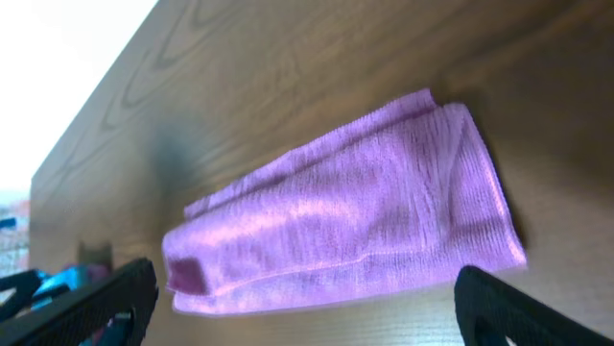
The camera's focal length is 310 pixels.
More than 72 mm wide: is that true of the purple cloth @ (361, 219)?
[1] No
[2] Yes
[2] Yes
